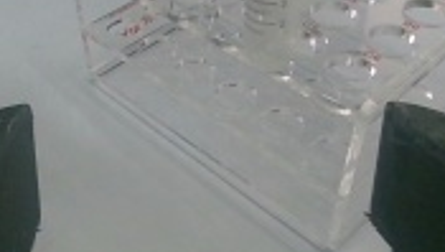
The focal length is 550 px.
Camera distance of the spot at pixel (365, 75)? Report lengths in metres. Approx. 0.183 metres.
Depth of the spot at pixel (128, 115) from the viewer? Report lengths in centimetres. Approx. 27.0 centimetres.
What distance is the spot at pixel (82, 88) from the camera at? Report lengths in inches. Approx. 11.2 inches.
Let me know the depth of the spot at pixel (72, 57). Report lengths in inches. Approx. 11.9 inches.
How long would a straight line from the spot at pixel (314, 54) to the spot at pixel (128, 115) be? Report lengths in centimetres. Approx. 11.2 centimetres.
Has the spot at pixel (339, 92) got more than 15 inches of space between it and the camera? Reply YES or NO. NO.
